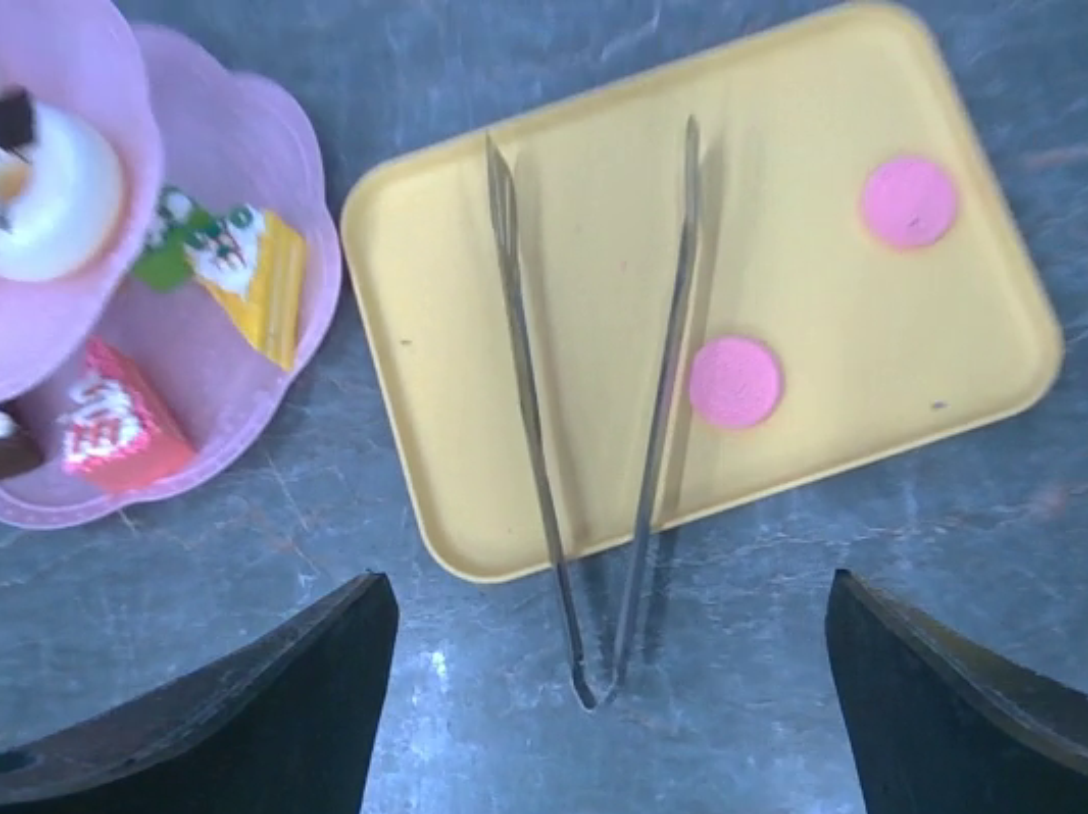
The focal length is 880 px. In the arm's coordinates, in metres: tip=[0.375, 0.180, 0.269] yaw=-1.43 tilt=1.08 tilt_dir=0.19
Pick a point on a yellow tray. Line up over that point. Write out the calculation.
Yellow tray: pixel (915, 337)
Where the gripper would land: (670, 636)
Gap right in the picture: about 0.118 m
Gap up in the picture: about 0.137 m
Picture right, in the arm's axes = (cos(yaw), sin(yaw)) = (cos(-1.43), sin(-1.43)) = (0.140, -0.990)
Picture up, in the arm's axes = (-sin(yaw), cos(yaw)) = (0.990, 0.140)
Move = gap right * picture right + gap up * picture up = 0.118 * (0.140, -0.990) + 0.137 * (0.990, 0.140) = (0.152, -0.098) m
Target = tip + move = (0.375, 0.180) + (0.152, -0.098) = (0.527, 0.082) m
Length of the move = sqrt(0.152^2 + (-0.098)^2) = 0.181 m
Lined up already (within 0.02 m)? 0.181 >= 0.02, so no
